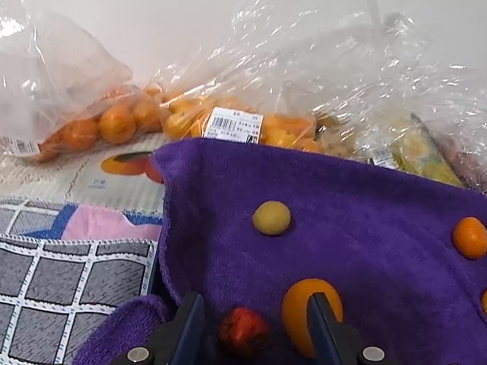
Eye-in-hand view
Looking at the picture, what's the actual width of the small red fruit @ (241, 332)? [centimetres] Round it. It measures about 2 centimeters.
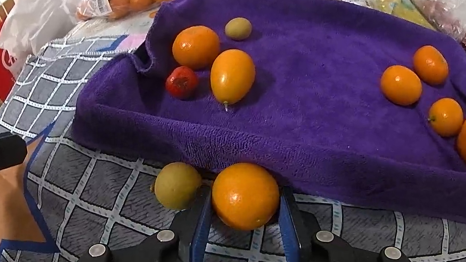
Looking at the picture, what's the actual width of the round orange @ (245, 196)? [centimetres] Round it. It measures about 3 centimeters.
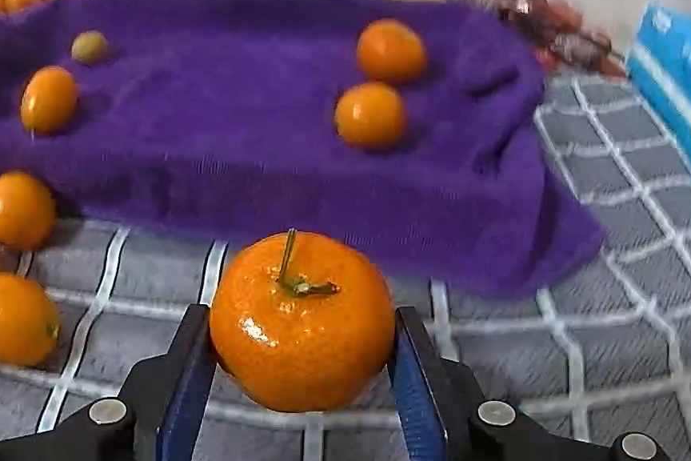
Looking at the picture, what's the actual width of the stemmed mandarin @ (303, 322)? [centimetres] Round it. It measures about 4 centimeters.
